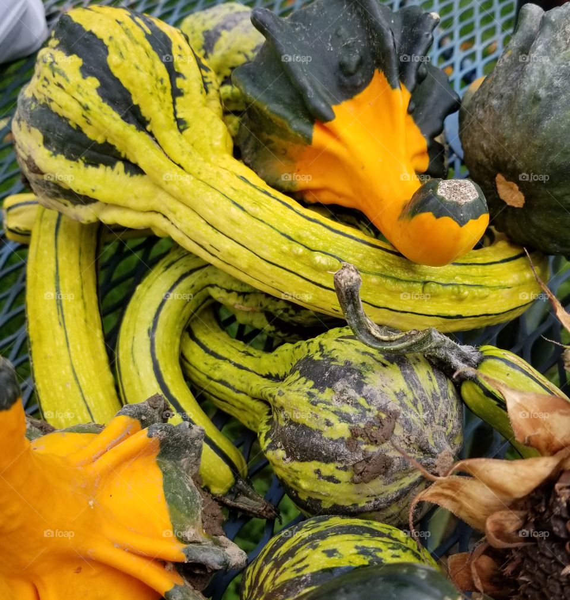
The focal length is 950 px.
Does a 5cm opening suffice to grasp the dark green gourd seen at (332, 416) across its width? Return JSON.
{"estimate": false}
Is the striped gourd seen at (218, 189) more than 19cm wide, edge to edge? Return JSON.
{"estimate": false}
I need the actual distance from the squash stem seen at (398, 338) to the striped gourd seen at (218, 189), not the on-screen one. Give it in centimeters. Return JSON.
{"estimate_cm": 11.8}
